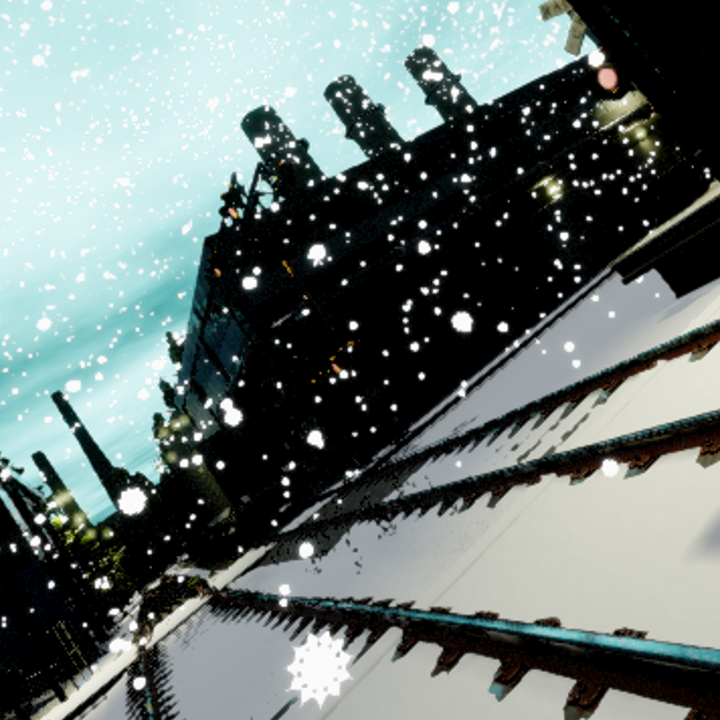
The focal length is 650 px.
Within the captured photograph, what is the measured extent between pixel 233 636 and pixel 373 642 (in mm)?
7072

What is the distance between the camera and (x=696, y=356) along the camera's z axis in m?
6.46

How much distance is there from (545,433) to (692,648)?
645 cm

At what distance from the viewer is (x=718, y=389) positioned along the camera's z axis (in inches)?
204

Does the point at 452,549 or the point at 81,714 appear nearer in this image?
the point at 452,549

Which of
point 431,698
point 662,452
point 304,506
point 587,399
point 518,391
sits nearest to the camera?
point 431,698

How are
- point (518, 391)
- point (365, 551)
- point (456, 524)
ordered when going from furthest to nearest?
point (518, 391) > point (365, 551) > point (456, 524)

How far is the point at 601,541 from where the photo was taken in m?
4.39

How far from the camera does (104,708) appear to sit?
675 inches

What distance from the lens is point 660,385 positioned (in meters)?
6.57

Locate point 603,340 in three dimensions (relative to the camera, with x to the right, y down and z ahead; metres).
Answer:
(5.32, -0.42, 13.59)

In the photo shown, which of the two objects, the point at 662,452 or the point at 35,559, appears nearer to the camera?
the point at 662,452

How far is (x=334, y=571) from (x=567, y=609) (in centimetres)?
760

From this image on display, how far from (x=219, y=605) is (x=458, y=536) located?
436 inches

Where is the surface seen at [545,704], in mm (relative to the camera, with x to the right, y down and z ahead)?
(916, 1628, 3325)

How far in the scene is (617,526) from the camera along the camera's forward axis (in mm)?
4372

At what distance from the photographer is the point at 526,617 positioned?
4.27m

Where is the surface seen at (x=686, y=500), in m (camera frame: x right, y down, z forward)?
(2.05, 0.87, 3.99)

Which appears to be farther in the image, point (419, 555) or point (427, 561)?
point (419, 555)

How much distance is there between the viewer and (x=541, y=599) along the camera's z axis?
4335 millimetres

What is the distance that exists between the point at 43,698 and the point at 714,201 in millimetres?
32344

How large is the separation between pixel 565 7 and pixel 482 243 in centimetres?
2187

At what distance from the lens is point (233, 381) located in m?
29.8
